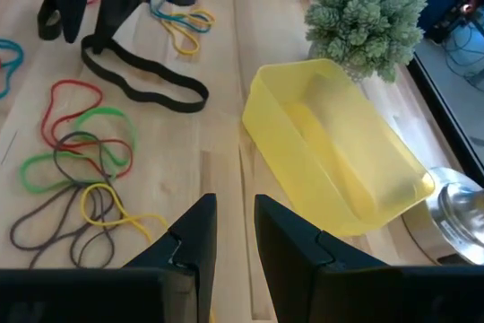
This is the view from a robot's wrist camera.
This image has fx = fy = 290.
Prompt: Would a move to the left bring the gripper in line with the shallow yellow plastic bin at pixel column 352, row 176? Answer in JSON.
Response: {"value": false}

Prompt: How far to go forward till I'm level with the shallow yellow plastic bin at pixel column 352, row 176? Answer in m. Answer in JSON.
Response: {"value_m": 0.221}

